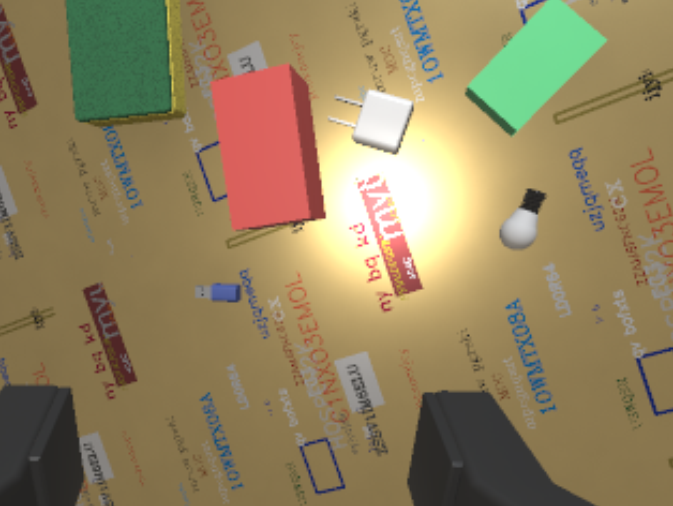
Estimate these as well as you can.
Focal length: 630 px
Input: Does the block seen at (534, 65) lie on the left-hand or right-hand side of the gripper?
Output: right
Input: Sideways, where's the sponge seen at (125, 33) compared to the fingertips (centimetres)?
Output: 7.8 left
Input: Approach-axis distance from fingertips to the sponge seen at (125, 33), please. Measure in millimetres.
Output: 338
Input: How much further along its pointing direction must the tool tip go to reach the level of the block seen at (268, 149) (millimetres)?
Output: 262
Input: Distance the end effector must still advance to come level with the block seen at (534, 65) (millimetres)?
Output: 268
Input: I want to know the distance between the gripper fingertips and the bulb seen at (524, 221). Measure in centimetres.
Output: 29.5
